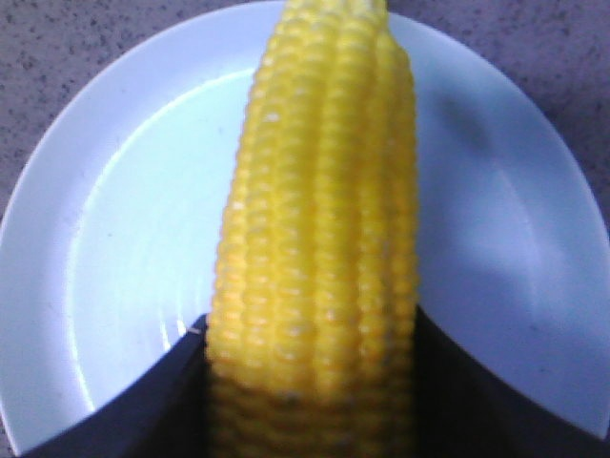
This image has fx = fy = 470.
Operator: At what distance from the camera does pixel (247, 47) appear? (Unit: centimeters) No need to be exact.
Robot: 15 centimetres or so.
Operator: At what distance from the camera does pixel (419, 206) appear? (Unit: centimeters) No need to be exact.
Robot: 15 centimetres or so.
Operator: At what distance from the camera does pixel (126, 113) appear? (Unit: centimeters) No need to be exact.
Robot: 16 centimetres or so.
